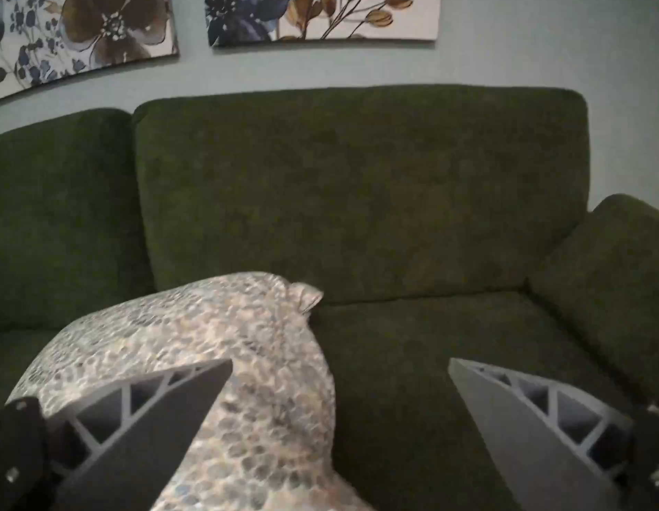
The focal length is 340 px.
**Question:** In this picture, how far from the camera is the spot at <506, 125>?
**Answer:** The camera is 65.3cm from the spot at <506, 125>.

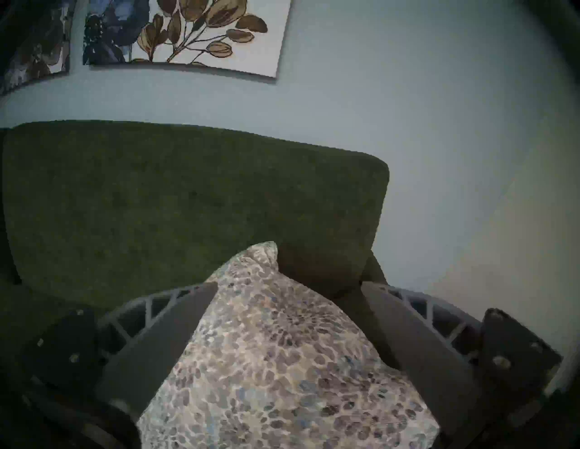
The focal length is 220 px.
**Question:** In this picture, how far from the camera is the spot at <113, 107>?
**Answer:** The camera is 60.8cm from the spot at <113, 107>.

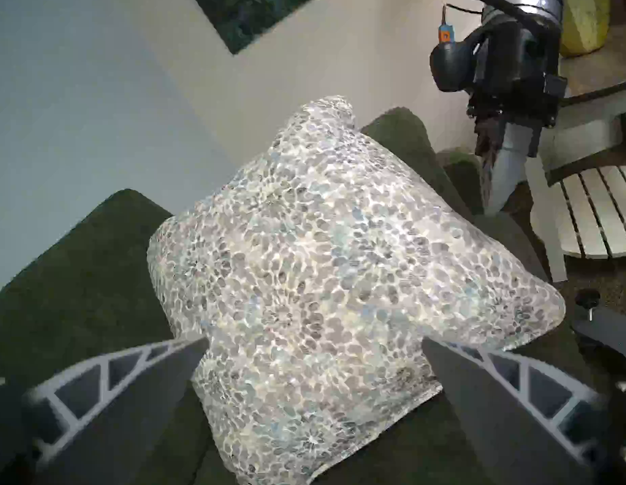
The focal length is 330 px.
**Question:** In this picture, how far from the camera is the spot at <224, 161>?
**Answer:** The camera is 168.4cm from the spot at <224, 161>.

